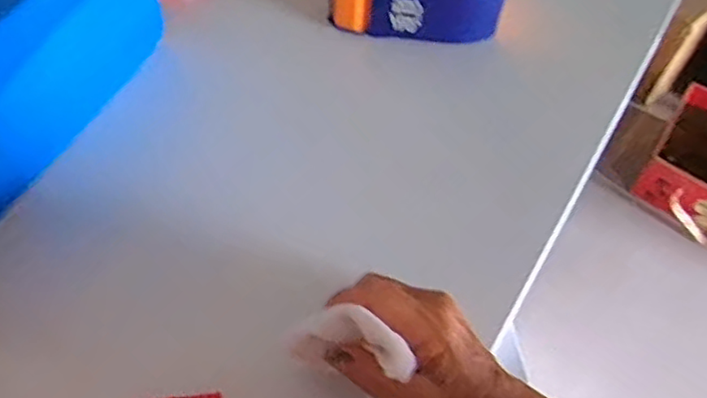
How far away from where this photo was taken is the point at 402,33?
54.9cm

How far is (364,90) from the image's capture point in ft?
1.971

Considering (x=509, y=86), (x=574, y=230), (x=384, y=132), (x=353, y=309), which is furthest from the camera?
(x=574, y=230)

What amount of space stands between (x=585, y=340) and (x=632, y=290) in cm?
17.8

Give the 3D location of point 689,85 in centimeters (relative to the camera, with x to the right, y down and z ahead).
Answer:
(81.8, -27.7, 154.3)

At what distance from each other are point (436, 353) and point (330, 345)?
0.191 feet

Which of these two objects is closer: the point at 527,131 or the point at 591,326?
the point at 527,131

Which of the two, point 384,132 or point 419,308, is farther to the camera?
point 384,132

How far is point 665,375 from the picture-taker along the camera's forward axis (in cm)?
161.3

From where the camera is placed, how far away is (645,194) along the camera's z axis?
4.926 feet

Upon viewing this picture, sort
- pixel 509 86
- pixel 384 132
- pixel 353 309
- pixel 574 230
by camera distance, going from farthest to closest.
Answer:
pixel 574 230 → pixel 384 132 → pixel 509 86 → pixel 353 309

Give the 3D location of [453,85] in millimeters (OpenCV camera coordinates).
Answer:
(86, -98, 558)

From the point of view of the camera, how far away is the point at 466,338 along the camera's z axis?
0.369 metres

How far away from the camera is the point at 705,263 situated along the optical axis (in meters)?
1.481

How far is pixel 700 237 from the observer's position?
148.8 cm

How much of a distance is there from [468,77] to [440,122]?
0.059m

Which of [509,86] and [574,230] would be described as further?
[574,230]

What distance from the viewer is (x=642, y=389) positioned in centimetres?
164.5

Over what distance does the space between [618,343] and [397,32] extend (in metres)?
1.327

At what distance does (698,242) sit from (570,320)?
0.352 metres

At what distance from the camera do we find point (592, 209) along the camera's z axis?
1477 mm

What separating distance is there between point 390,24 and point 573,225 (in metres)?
1.076

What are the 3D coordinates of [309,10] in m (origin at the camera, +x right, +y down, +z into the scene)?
(-0.038, -0.167, 0.575)
